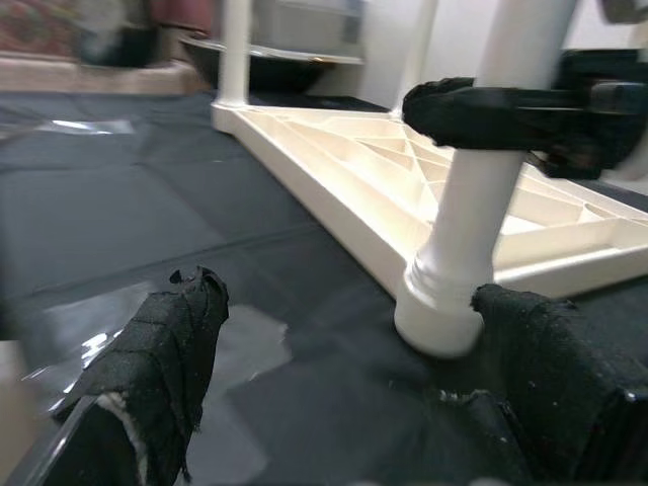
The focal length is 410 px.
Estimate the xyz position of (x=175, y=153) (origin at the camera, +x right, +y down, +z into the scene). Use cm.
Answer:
(-14.8, -8.8, 40.6)

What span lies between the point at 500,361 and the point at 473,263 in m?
0.088

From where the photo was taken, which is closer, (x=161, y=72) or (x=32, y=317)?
(x=32, y=317)

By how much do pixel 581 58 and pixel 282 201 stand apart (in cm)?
23.6

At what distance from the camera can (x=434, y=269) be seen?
181 millimetres

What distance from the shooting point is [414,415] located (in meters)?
0.176

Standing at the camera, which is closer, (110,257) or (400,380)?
(400,380)

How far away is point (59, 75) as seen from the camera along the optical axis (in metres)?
0.701

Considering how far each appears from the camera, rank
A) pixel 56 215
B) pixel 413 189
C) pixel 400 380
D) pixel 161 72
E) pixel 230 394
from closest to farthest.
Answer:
pixel 230 394 → pixel 400 380 → pixel 56 215 → pixel 413 189 → pixel 161 72

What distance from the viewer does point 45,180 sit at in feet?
1.034

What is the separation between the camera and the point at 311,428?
162mm

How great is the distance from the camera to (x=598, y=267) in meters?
0.260

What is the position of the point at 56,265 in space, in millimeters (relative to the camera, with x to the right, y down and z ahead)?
(-150, 13, 228)

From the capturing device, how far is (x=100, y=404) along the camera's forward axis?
0.056 meters

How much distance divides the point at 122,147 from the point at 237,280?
242 millimetres

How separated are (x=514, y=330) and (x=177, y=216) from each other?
260 millimetres

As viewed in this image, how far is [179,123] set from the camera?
49.4 cm

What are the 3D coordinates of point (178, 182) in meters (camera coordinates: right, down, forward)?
(-0.125, -0.051, 0.349)

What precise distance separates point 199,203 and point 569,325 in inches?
11.36

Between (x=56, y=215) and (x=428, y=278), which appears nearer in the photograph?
(x=428, y=278)

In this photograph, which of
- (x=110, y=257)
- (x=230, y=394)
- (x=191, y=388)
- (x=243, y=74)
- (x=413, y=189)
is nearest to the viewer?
(x=191, y=388)

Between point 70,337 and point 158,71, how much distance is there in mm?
759

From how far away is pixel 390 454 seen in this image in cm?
15.8
